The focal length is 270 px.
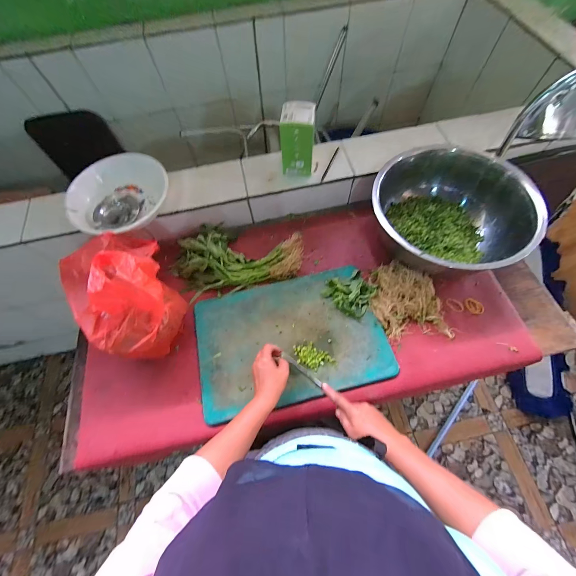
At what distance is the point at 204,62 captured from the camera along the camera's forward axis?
1308 mm

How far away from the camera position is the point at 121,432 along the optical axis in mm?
597

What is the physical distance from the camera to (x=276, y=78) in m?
1.390

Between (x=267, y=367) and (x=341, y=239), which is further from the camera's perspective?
(x=341, y=239)

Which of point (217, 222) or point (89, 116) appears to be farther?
point (89, 116)

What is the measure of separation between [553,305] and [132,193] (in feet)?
3.718

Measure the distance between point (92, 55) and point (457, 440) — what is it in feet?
7.808

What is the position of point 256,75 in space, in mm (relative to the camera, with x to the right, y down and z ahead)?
(-160, -1086, 1375)

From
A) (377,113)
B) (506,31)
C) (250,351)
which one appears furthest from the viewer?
(377,113)

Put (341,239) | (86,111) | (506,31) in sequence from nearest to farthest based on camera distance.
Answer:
(341,239)
(506,31)
(86,111)

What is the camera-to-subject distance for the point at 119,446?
59.1 centimetres

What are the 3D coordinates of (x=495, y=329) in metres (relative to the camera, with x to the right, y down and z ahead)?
(0.497, 0.100, 0.645)

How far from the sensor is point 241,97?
4.747ft

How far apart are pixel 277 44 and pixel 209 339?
1.422 metres

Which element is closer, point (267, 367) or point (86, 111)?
point (267, 367)

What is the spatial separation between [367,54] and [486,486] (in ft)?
6.724

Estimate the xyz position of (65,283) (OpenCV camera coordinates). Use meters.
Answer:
(-0.522, -0.012, 0.631)

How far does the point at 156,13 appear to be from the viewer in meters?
1.232

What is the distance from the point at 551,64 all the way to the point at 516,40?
0.812ft

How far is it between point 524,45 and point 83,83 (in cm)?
195.4

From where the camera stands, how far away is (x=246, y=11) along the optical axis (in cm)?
126.7

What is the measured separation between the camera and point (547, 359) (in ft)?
4.003

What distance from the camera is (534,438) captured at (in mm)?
1170
